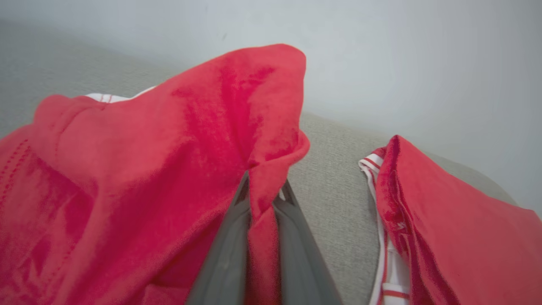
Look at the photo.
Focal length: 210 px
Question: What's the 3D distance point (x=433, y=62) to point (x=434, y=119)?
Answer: 4.2 in

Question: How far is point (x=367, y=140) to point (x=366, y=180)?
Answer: 2.9 in

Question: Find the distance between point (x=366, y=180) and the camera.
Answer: 8.2 in

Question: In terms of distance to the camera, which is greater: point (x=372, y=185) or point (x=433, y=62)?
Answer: point (x=433, y=62)

